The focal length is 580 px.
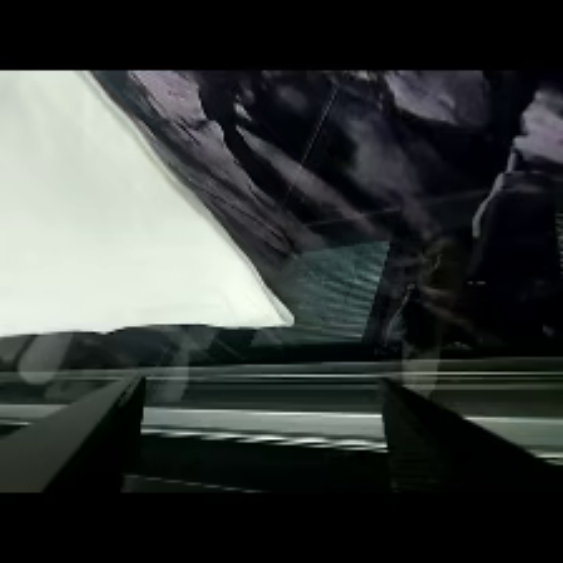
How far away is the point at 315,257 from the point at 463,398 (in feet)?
0.38

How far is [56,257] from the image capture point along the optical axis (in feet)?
1.08

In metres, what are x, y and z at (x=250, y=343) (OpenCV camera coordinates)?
(0.002, 0.017, 0.331)

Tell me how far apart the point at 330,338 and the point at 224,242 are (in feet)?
0.25

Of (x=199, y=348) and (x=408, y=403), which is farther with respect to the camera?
(x=199, y=348)

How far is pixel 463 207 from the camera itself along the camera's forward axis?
0.696 feet

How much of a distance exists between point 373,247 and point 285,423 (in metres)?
0.18

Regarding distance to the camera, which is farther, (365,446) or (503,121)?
(365,446)

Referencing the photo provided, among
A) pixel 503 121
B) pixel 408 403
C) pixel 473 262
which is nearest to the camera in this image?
pixel 408 403

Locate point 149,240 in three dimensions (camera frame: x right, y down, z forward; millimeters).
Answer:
(-48, -36, 289)

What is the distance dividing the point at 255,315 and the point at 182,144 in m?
0.11

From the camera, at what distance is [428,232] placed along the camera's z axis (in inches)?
8.91

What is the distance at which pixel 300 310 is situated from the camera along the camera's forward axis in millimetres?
292

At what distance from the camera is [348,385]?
33.0 centimetres

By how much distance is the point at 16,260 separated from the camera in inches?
13.47

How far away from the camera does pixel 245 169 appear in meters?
0.23

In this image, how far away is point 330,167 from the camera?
8.65 inches

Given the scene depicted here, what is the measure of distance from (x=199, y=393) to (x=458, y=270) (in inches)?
8.48

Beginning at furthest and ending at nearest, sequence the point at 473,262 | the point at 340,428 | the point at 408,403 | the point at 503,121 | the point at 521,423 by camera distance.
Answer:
the point at 340,428
the point at 521,423
the point at 473,262
the point at 503,121
the point at 408,403

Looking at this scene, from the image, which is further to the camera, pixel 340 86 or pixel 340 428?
pixel 340 428

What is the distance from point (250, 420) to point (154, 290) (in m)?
0.13

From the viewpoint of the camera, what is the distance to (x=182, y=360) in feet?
1.23

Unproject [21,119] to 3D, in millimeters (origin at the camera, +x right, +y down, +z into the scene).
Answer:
(-99, -85, 255)
